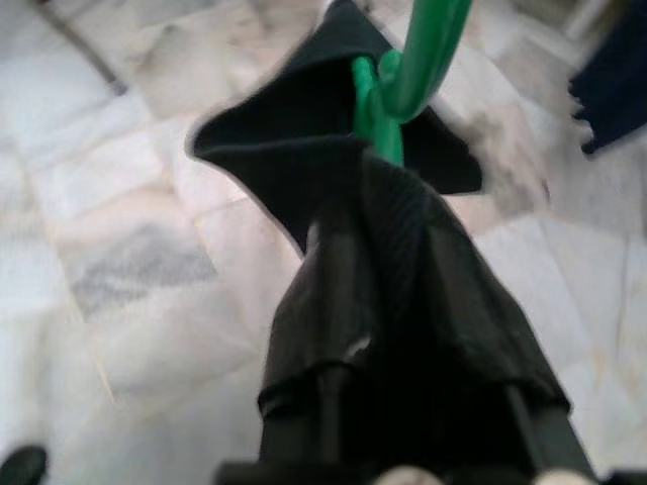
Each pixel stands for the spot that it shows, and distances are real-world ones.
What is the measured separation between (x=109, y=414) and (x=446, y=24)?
79.0 centimetres

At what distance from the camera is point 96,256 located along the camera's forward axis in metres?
0.787

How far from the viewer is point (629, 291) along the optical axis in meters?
0.926

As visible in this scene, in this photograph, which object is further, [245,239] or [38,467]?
[245,239]

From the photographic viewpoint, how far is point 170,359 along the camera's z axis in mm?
728

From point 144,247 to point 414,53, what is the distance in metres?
0.823

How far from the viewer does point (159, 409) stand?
0.692 meters

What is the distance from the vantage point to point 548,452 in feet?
0.205

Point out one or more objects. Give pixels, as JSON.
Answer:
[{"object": "green plastic hanger", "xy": [399, 75]}]

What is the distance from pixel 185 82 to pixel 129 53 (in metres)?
0.166

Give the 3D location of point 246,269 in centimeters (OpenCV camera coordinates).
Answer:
(-15.7, 6.2, 82.2)

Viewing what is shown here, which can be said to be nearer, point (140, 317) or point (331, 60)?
point (331, 60)

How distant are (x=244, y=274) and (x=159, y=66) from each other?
1.923ft

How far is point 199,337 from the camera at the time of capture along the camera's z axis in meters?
0.752

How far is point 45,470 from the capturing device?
625 mm

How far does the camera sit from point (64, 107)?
91.3cm

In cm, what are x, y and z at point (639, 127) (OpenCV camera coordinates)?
(66.2, -23.3, 84.4)

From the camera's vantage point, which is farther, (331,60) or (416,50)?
(331,60)
